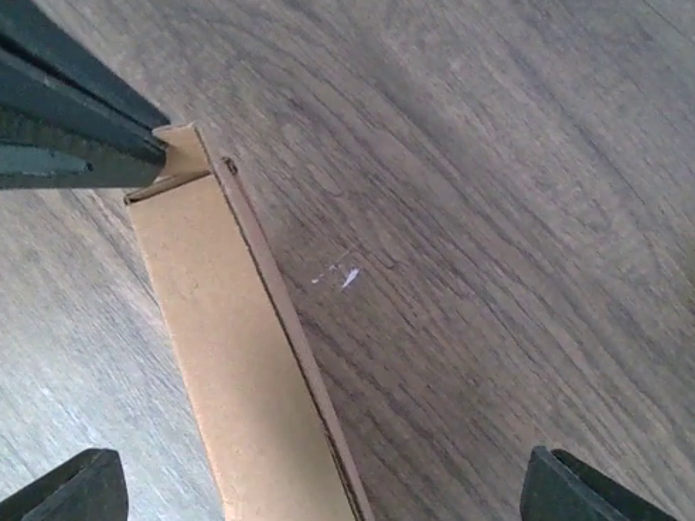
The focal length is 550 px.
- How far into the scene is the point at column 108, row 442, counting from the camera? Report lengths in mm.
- approximately 257mm
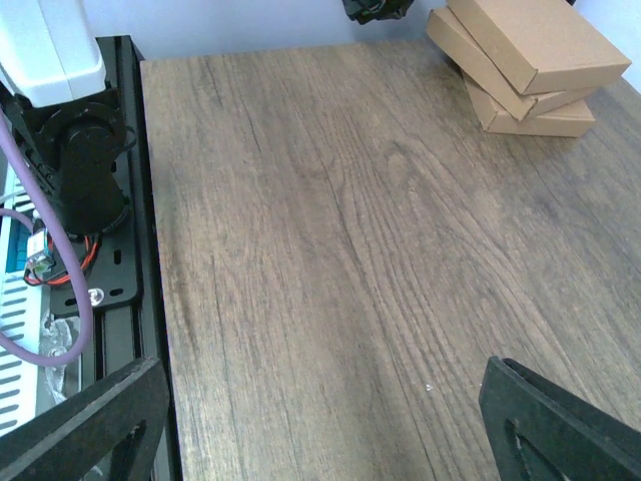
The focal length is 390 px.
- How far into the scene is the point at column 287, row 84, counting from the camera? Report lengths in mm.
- approximately 513mm
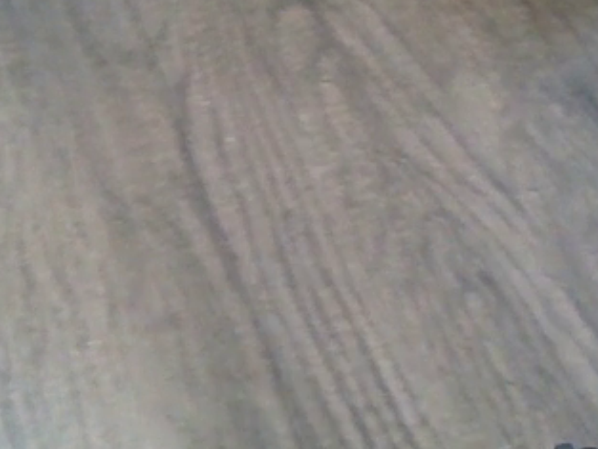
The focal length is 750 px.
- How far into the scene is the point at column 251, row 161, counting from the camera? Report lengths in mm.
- approximately 381mm
